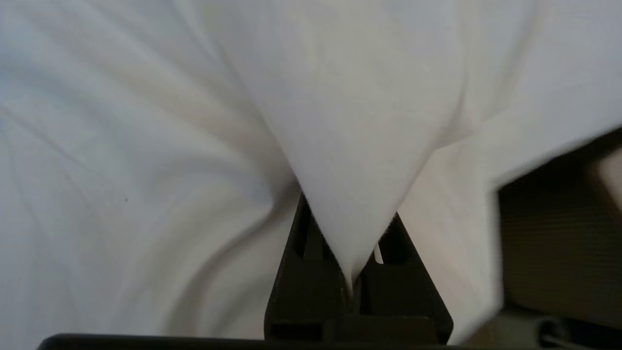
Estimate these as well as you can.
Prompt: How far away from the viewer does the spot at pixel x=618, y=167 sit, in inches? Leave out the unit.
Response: 15.1

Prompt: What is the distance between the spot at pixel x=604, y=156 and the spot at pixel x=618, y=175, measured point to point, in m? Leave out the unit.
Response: 0.027

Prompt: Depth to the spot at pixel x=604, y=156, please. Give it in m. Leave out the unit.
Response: 0.390

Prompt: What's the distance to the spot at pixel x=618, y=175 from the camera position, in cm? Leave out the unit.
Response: 38.1

